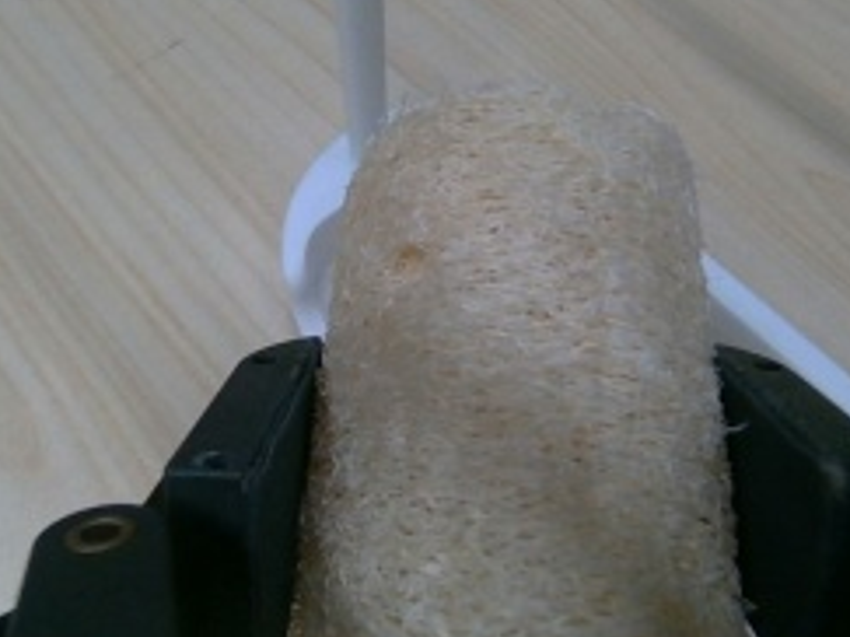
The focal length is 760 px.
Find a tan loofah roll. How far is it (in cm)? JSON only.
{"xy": [519, 624], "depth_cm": 6.6}
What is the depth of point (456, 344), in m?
0.075
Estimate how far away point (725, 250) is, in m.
0.161
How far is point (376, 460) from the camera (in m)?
0.076
